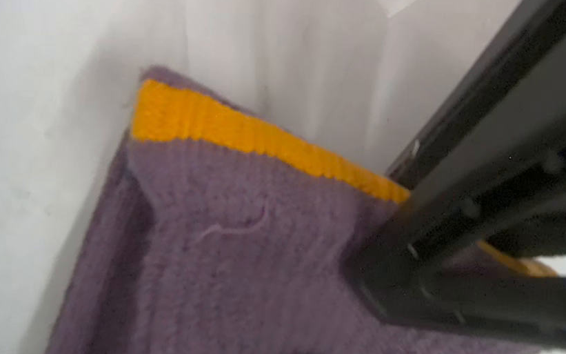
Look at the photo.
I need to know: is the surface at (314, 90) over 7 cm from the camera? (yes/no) yes
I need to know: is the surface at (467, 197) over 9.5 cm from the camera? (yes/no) no
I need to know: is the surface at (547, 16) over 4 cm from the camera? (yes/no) yes
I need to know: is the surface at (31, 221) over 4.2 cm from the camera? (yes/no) yes
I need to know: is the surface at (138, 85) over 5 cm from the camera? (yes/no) yes
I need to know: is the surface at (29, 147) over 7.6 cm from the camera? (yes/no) yes
